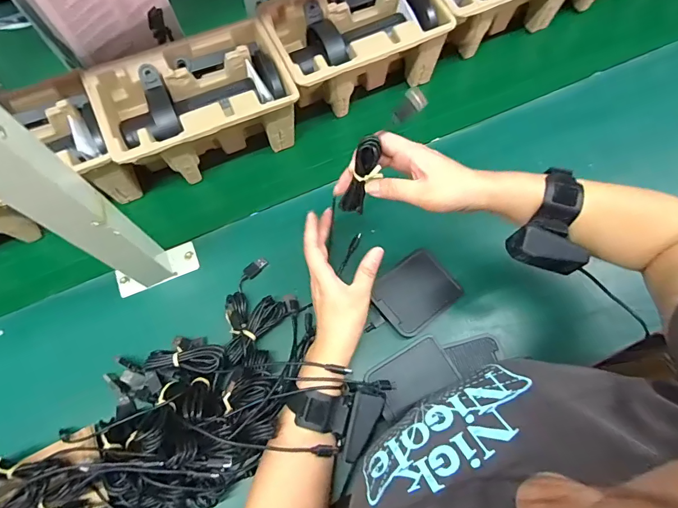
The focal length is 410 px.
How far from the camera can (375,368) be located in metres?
0.469

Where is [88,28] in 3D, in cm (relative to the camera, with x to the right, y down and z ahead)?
(-30.7, -27.7, 49.9)

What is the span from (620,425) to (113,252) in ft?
1.432

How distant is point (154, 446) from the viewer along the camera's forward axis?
371 millimetres

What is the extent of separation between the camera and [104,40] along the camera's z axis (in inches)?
20.60

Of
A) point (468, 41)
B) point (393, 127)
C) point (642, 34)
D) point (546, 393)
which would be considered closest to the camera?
point (546, 393)

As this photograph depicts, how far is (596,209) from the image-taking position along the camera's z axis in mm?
378

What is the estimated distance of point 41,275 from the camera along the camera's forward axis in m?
0.641

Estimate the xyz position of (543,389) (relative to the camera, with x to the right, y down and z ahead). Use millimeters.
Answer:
(152, 101, 302)

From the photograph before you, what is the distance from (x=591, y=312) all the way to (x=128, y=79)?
650 millimetres

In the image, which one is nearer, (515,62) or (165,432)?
(165,432)

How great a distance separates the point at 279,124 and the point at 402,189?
0.238 meters

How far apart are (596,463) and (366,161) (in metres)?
0.281

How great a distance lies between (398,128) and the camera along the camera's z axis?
0.690m

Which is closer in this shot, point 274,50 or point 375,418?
point 375,418

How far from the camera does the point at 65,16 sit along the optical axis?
47.2 cm

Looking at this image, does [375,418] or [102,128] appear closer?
[375,418]

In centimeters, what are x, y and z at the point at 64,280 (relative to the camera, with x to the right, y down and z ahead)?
(-44.8, 4.3, 66.4)

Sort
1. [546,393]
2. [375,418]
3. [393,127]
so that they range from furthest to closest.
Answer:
[393,127] > [375,418] > [546,393]

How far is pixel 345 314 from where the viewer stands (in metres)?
0.413

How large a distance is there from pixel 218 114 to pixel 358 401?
1.175 feet

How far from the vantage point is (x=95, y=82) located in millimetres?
486

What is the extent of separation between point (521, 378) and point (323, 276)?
20.2cm
